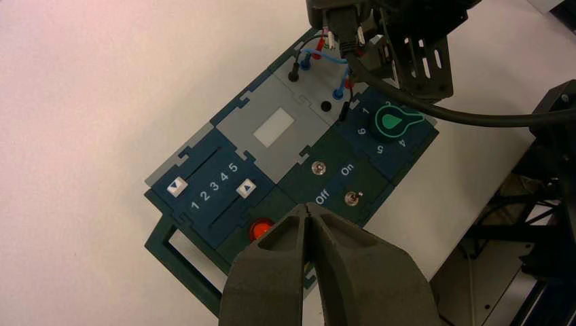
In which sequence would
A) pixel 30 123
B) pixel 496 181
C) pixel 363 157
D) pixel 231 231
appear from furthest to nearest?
pixel 496 181, pixel 30 123, pixel 363 157, pixel 231 231

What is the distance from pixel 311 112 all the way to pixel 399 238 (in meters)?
0.233

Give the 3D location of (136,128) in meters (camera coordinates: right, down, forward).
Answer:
(-0.214, -0.052, 0.416)

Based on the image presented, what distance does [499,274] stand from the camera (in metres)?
0.556

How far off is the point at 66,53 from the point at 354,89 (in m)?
0.414

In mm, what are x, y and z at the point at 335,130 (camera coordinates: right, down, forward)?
(59, -43, 364)

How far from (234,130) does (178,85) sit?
0.505 ft

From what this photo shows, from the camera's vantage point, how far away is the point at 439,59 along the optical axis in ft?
0.852

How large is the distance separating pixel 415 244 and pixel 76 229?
473mm

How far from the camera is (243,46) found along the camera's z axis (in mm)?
462

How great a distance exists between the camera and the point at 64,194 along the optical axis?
15.27 inches

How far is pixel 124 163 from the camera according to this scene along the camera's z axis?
1.330ft

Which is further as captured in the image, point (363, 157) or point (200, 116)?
point (200, 116)

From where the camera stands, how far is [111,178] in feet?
1.310

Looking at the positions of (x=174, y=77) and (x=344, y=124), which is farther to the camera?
(x=174, y=77)

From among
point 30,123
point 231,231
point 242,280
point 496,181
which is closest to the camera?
point 242,280

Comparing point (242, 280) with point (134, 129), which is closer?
point (242, 280)

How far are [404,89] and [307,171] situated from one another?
14.9cm

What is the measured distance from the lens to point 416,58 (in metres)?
0.248

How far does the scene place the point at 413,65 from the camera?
0.247m

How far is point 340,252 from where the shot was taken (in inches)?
3.34

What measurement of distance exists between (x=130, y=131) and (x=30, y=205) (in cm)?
15.5

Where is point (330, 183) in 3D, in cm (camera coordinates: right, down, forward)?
(5.1, 2.2, 35.0)
